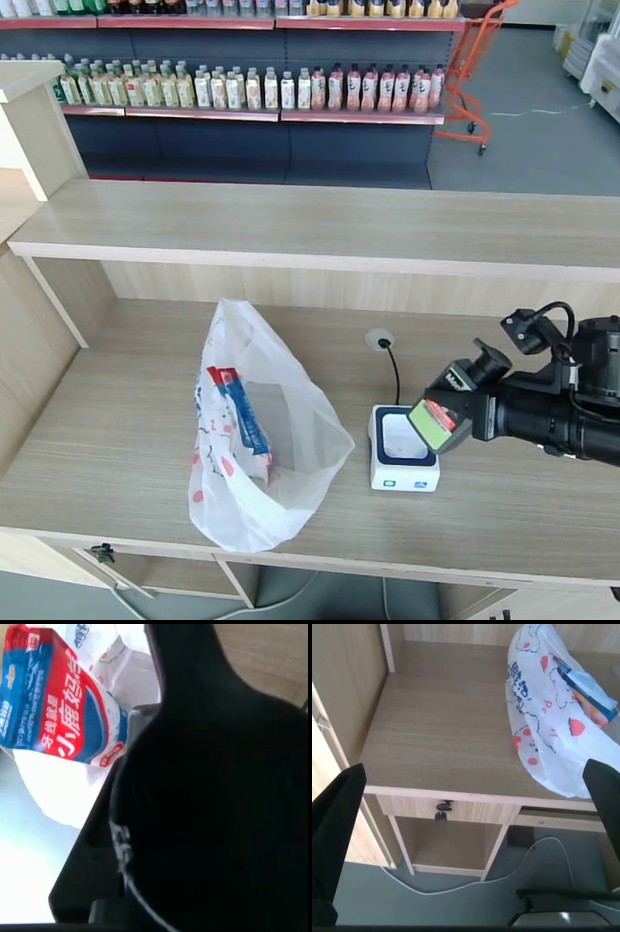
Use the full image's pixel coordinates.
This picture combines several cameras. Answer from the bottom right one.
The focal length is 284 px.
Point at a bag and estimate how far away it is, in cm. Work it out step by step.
Location: (545, 725)
Edges: (519, 756), (596, 682)
Span in the image = √((596 - 519)² + (756 - 682)²) = 107 px
Physical span ≈ 16.7 cm
Depth = focal length · physical span / span in the image = 284 · 16.7 / 107 = 44.3 cm
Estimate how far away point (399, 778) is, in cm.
51.2
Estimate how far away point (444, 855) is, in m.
1.046
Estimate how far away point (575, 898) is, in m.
1.072
